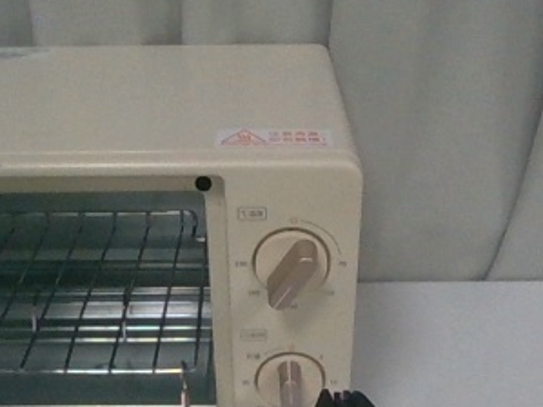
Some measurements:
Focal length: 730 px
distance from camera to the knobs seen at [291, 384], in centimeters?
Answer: Roughly 36.8 centimeters from the viewpoint.
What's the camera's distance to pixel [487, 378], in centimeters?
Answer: Roughly 50.6 centimeters from the viewpoint.
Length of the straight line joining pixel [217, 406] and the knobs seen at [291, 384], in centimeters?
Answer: Around 4.8 centimeters, point to point.
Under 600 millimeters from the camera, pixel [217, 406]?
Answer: yep
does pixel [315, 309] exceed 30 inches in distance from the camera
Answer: nope
